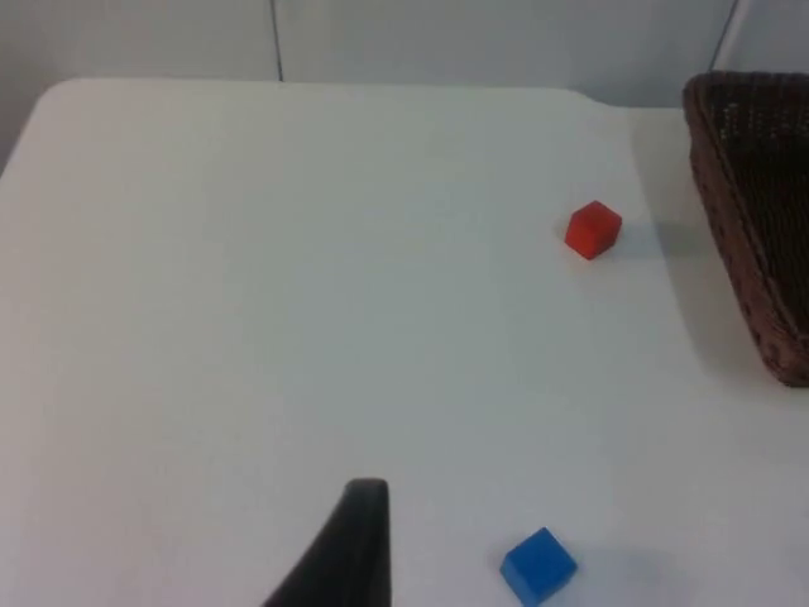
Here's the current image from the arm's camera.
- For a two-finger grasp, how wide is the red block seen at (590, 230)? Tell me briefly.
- Best guess: 1.6 inches.
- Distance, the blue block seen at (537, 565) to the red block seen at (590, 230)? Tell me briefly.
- Somewhere around 10.2 inches.
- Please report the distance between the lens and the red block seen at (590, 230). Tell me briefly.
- The camera is 22.6 inches from the red block seen at (590, 230).
